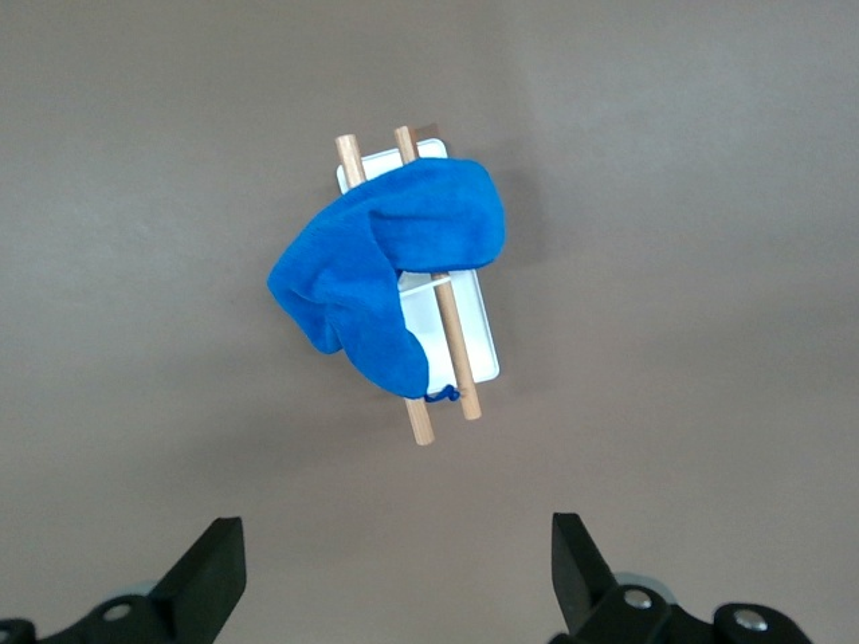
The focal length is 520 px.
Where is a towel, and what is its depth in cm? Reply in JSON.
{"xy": [431, 215], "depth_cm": 36.7}
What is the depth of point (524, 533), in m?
0.561
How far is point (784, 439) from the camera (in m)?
0.534
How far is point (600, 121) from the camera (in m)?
0.484
